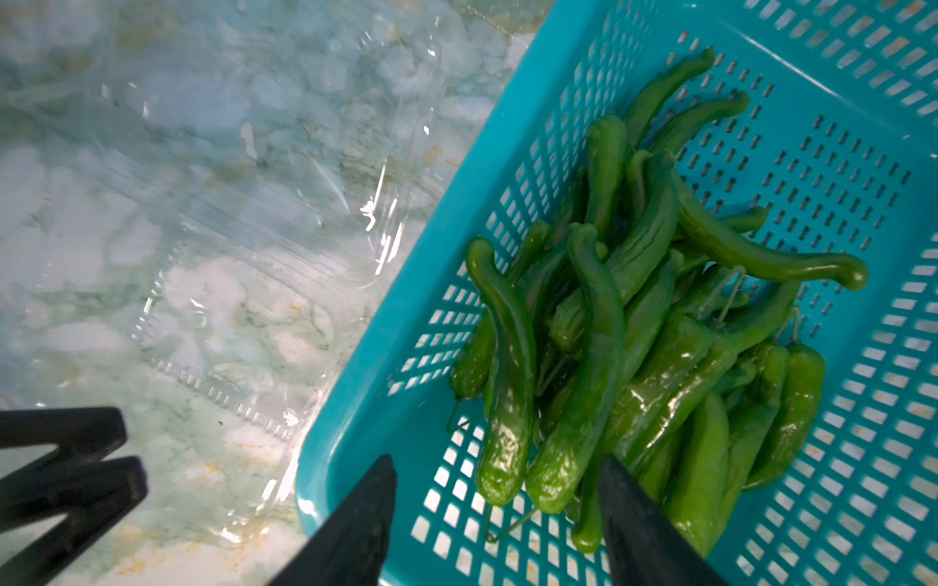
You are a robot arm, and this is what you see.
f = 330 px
**Question:** Relative to my fingertips, how far to the side is the teal basket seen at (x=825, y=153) in mm? Reply in plain English.
**Answer:** 219 mm to the right or so.

**Question:** Determine whether the green pepper seen at (x=470, y=369) is within 200 mm of the end-effector fingertips. Answer yes or no.
**Answer:** yes

**Question:** How much up-down offset separates the teal basket from the TCP's approach line in the tool frame in mm? Reply in plain English.
**Answer:** Target offset 66 mm up.

**Question:** How far forward must the end effector still travel before its fingertips draw even with the teal basket in mm? Reply in plain English.
**Answer:** About 164 mm, forward only.

